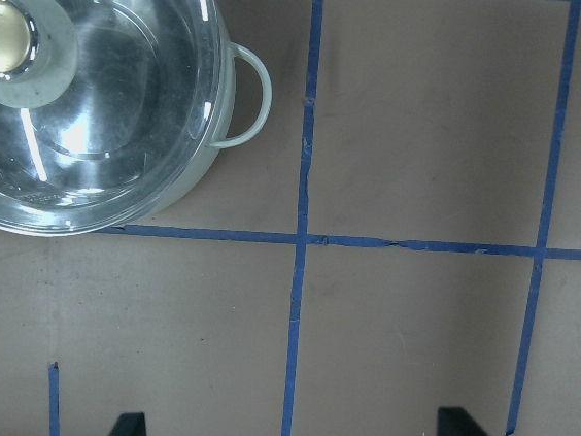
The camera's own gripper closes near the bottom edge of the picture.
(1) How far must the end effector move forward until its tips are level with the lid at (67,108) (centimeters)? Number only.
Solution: 20.2
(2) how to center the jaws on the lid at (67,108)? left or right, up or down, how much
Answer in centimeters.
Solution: 14.9 to the left; 14.2 up
